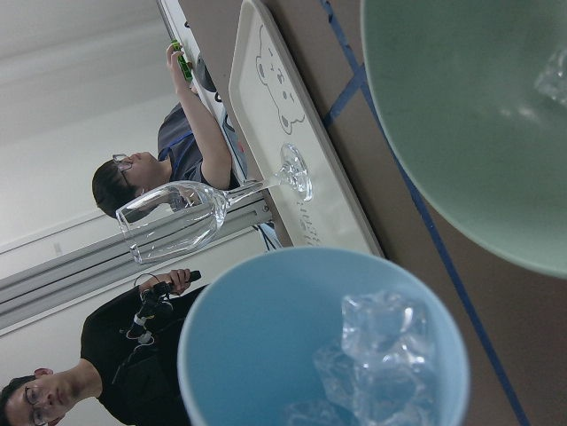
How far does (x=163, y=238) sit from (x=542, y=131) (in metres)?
0.343

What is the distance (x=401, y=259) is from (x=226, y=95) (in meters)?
0.425

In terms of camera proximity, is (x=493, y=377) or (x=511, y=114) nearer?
(x=511, y=114)

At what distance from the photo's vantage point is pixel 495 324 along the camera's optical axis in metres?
0.255

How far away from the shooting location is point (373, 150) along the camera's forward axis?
309 millimetres

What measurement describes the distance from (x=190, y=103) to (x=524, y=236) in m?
1.182

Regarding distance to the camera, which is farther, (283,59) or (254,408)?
(283,59)

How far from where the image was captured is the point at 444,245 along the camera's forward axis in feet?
0.896

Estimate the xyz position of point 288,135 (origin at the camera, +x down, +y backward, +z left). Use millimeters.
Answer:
(-88, -452, -5)

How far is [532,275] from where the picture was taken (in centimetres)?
21.3

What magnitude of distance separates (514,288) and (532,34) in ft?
0.448

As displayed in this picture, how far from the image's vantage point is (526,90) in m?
0.163

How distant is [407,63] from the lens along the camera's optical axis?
0.563 feet

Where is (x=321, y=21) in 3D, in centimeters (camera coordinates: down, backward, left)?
(-14.3, -30.6, -2.8)

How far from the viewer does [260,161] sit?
0.568m

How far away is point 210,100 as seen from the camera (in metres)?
1.166

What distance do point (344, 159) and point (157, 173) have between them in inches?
46.86

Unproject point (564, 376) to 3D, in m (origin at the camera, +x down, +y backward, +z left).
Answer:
(0.086, -0.218, -0.150)

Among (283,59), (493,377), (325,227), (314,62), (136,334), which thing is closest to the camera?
(493,377)

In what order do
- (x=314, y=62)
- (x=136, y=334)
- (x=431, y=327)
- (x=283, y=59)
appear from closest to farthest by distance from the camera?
(x=431, y=327), (x=314, y=62), (x=283, y=59), (x=136, y=334)

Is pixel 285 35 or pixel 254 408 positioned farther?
pixel 285 35

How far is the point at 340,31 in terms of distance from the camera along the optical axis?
28.8 centimetres

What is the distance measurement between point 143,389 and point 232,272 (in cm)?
111.6
